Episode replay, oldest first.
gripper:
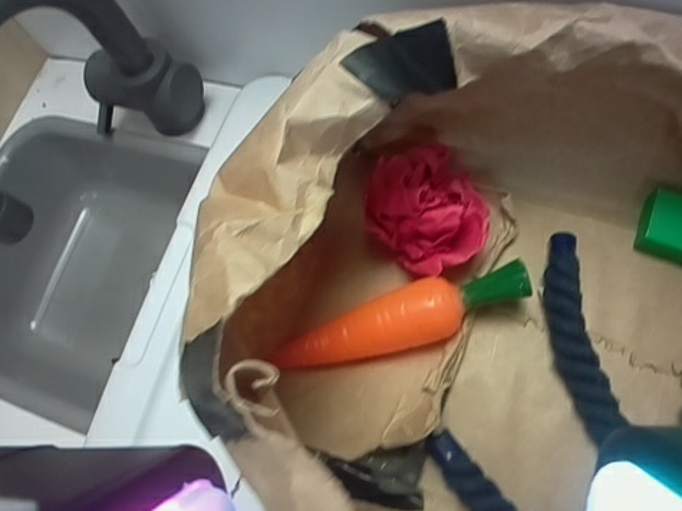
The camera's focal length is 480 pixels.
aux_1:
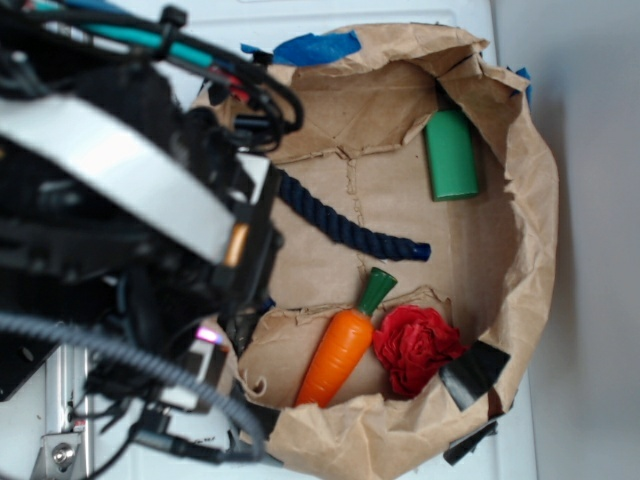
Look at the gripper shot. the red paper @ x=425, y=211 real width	5.3 cm
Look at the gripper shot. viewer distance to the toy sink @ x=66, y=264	33.7 cm
